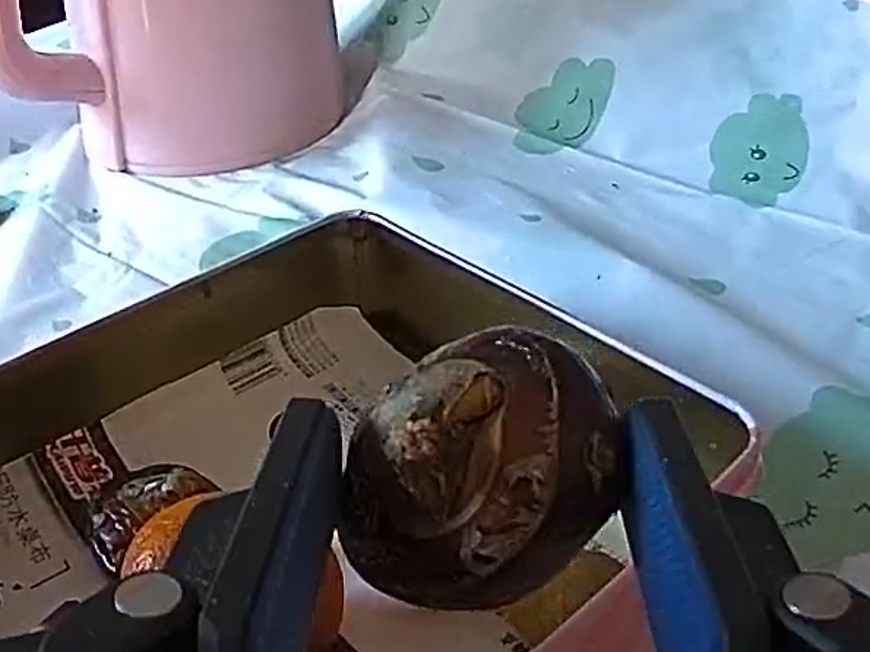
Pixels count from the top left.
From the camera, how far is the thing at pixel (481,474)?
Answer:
The distance between the lens and the thing at pixel (481,474) is 0.105 metres.
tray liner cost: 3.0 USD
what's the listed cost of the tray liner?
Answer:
3.0 USD
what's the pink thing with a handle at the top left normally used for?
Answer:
It's a mug, normally used for holding drinks.
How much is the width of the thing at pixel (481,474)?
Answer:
For the thing at pixel (481,474), the width is 0.041 metres.
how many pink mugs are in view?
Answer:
There is one pink mug.
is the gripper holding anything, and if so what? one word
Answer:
Mangosteen
